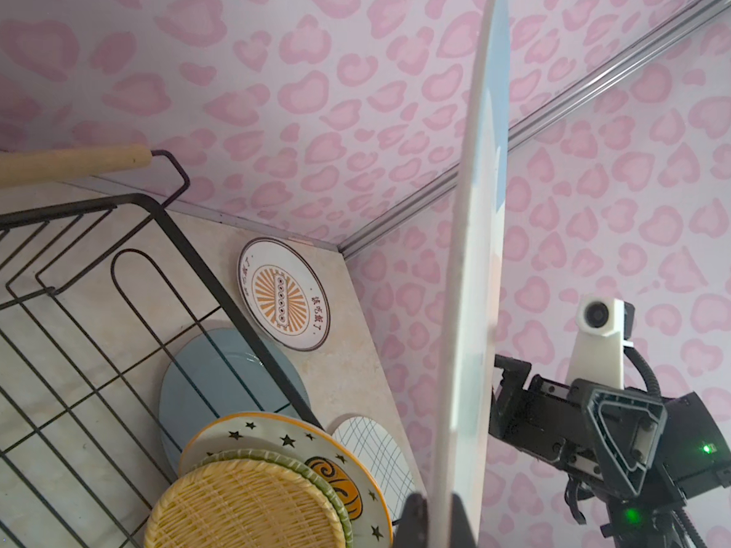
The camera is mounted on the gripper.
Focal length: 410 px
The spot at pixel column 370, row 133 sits 70.2cm from the camera.
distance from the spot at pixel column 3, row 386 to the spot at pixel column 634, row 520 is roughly 56.0cm
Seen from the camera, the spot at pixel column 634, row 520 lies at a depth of 33.1cm.
